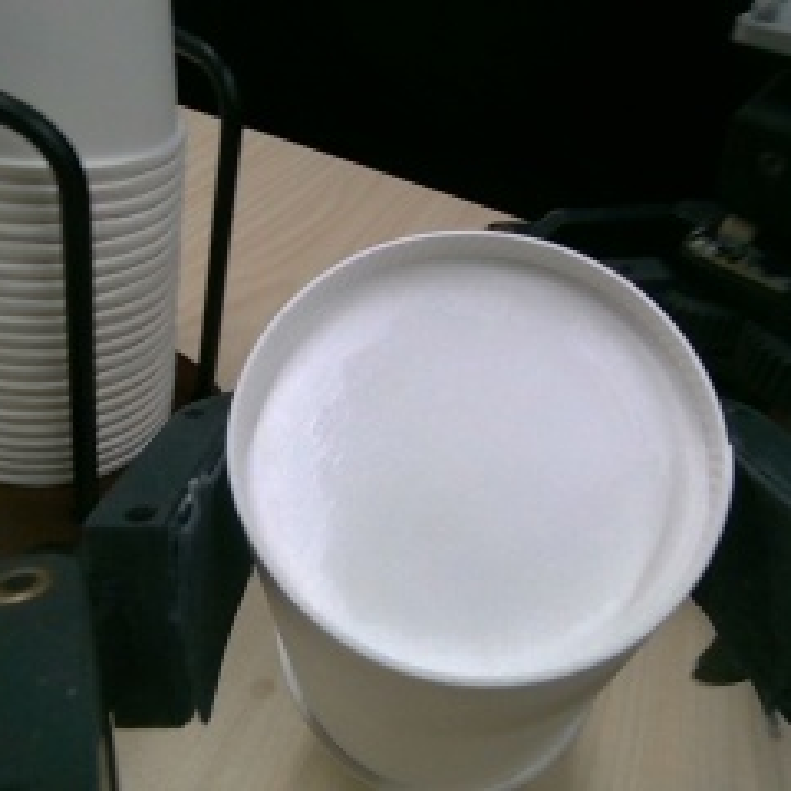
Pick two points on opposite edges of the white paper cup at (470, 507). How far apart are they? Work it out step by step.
Real size ≈ 5.3 cm
Edges: (259, 571), (724, 431)
Size in pixels = √((724 - 259)² + (571 - 431)²) = 486 px
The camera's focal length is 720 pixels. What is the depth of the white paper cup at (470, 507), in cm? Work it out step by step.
Distance = focal length × real size / size in pixels = 720 × 5.3 / 486 = 7.9 cm
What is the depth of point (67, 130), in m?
0.157
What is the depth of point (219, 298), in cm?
23.3
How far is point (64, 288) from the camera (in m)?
0.160
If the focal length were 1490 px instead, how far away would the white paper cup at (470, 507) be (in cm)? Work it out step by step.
Distance = focal length × real size / size in pixels = 1490 × 5.3 / 486 = 16.2 cm
